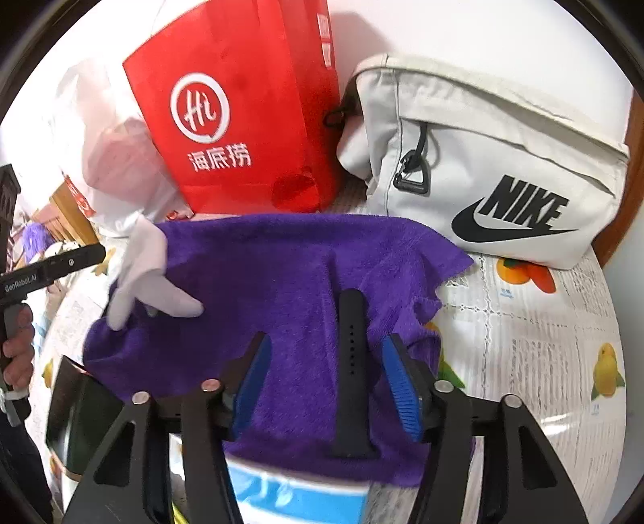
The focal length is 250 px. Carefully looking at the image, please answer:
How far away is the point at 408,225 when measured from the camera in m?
0.209

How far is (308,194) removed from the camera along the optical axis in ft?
0.843

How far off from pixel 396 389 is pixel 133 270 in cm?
21.9

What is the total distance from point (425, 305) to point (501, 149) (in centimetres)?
14.3

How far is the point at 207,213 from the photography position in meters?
0.328

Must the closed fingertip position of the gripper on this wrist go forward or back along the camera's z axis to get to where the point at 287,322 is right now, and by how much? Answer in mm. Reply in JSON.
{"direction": "forward", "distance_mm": 74}

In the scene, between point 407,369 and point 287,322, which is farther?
point 287,322

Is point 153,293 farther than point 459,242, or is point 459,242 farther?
point 459,242

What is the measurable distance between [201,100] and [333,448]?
1.039 ft

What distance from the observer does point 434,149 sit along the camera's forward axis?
173mm

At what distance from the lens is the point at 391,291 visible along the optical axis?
191 mm

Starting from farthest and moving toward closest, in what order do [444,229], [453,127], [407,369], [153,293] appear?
[444,229], [153,293], [453,127], [407,369]

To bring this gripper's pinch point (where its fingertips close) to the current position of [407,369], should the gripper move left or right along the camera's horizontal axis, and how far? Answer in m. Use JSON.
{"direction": "right", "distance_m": 0.029}

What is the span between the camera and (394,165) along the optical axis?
203mm

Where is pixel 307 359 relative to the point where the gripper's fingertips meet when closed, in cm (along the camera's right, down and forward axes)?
(-1.6, 2.8, 5.1)

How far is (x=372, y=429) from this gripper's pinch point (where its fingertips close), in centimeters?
6.6

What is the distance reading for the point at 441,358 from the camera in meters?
0.174

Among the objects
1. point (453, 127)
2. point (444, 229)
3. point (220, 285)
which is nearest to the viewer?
point (453, 127)

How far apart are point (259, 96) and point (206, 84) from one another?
6.2 cm

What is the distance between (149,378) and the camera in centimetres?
17.8

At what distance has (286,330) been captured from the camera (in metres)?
0.199

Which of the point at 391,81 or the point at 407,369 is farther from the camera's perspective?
the point at 391,81

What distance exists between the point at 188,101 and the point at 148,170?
0.513 ft

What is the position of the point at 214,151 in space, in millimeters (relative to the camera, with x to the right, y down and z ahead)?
(-126, -137, 232)

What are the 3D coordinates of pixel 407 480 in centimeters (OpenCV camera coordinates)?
(4.4, 11.4, 9.6)

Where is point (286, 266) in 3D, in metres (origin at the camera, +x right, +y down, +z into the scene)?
(-0.040, -0.008, 0.241)

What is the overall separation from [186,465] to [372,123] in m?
0.249
